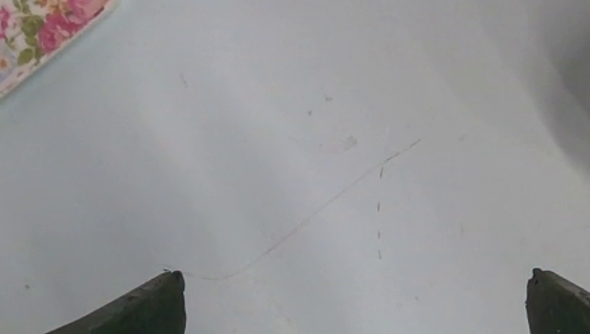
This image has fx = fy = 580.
Which is closer: the surface at (0, 92), the surface at (414, 175)?

The surface at (414, 175).

From this vantage point, how far off is the surface at (345, 131)?

32.2cm.

Taking depth into account, what's the distance between the surface at (399, 268) and the surface at (589, 263)?

10.0cm.

From the surface at (0, 92), how far is the surface at (345, 131)?

20.9cm.

Is the surface at (449, 240) out past 20cm from the camera?

Yes.

How far does the camera sit from the surface at (435, 6)?

31.2cm.

